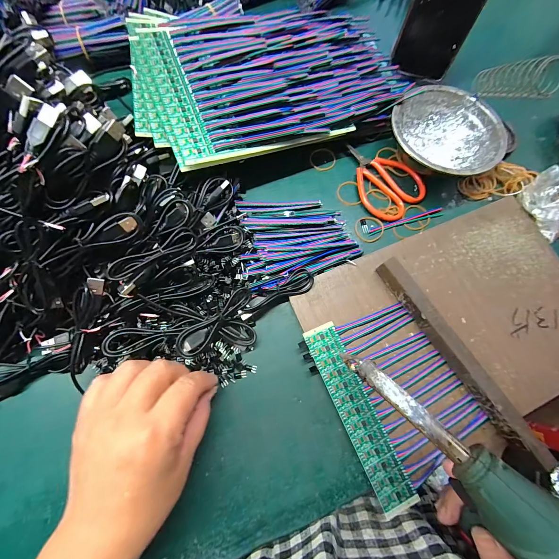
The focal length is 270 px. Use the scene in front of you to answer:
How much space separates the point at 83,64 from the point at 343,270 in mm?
410

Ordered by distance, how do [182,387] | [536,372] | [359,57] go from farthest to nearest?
[359,57] > [536,372] > [182,387]

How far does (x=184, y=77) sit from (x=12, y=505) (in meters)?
0.414

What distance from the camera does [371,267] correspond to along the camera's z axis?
0.288 m

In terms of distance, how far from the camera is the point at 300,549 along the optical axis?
0.207 metres

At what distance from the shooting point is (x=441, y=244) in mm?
303

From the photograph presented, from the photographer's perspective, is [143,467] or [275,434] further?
[275,434]

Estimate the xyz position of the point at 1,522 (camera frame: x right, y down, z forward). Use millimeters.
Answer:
(-219, 192, 212)

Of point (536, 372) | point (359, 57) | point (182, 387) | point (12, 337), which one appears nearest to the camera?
point (182, 387)

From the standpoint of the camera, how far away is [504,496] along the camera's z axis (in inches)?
6.00

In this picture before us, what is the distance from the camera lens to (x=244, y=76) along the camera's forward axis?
0.295 m

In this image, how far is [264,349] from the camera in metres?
0.265

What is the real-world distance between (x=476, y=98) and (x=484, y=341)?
288 mm

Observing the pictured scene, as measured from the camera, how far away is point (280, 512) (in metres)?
0.226

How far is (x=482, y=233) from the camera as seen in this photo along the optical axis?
1.015 feet

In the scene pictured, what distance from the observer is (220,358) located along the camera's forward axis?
25.4cm

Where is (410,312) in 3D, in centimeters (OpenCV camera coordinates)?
(13.1, 3.4, 27.1)

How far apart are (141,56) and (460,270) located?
1.344 ft

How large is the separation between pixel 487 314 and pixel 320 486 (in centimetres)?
23.5

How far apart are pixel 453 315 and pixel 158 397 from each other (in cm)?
27.9

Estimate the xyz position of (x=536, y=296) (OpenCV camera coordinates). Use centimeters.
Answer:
(27.4, 1.8, 28.7)

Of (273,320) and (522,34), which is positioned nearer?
(273,320)

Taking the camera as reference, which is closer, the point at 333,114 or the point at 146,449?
the point at 146,449
